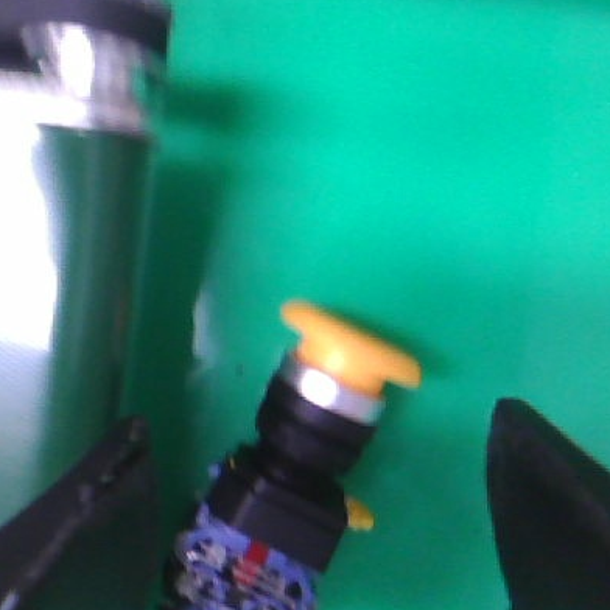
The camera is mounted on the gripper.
which way to nudge the arm for the metal rail at (98, 72), left or right
Answer in a sentence. Answer: Compared with the jaws, the metal rail at (98, 72) is off to the left.
which way to nudge the arm for the green belt at (522, 137), left or right
Answer in a sentence. Answer: Compared with the jaws, the green belt at (522, 137) is off to the right.
Determine the displacement, expressed in the gripper frame, that brings the fingertips to the button at (296, 487). Answer in a sentence. Answer: Expressed in the hand's own frame, the displacement to the button at (296, 487) is 0 inches to the left, 2 inches down and 2 inches forward.
Should the arm shift up or down, in the image from its camera, to be aimed at the metal rail at (98, 72)? Answer in a sentence. Answer: In image space, the end effector points at the metal rail at (98, 72) after moving up.
I need the approach-axis distance from the fingertips to the metal rail at (98, 72). Answer in a sentence. Answer: The gripper's remaining advance to be level with the metal rail at (98, 72) is 2 inches.
Give me the depth of the green belt at (522, 137). Answer in a sentence. Answer: From the look of it, the green belt at (522, 137) is 9 inches from the camera.
